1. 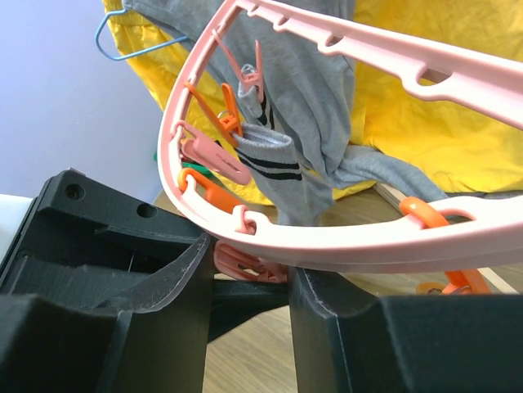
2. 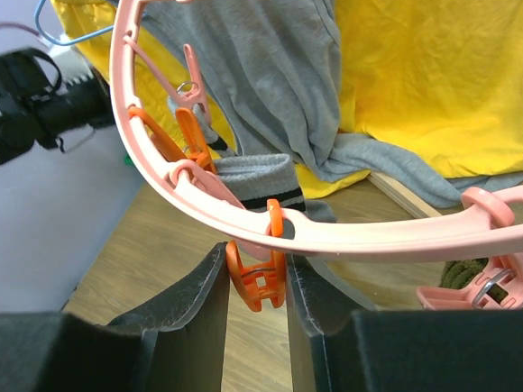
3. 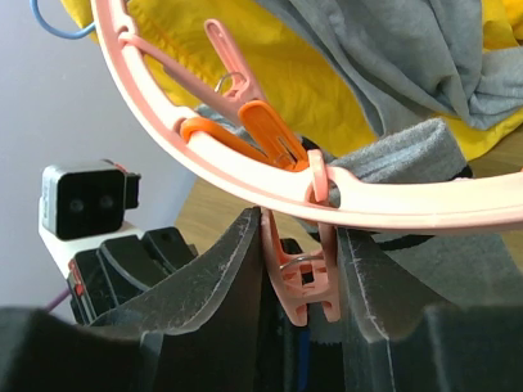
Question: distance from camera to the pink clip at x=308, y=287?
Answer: 14 centimeters from the camera.

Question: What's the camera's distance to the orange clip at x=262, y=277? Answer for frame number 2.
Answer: Roughly 14 centimeters.

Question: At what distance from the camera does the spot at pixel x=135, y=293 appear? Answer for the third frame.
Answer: It's roughly 27 centimeters from the lens.

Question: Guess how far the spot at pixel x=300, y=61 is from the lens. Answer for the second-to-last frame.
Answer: About 40 centimeters from the camera.

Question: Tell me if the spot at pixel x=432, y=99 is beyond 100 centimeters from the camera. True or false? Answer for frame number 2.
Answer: False

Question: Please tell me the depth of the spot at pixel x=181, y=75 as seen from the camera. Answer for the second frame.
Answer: The camera is 45 centimeters from the spot at pixel x=181, y=75.

